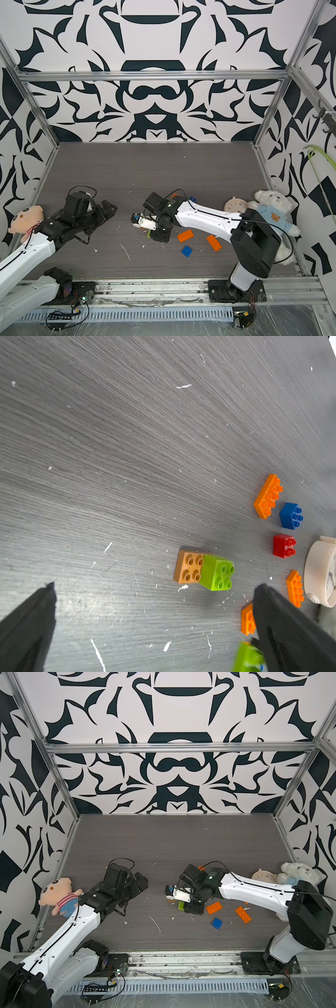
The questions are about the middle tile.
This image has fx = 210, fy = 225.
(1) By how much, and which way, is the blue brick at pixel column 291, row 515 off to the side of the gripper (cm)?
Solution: right: 24.1
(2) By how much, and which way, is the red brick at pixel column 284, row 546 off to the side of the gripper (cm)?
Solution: right: 22.4
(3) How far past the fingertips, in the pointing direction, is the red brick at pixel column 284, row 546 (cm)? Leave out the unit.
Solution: 20.9
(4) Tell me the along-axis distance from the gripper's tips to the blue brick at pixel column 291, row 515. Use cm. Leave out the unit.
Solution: 23.8
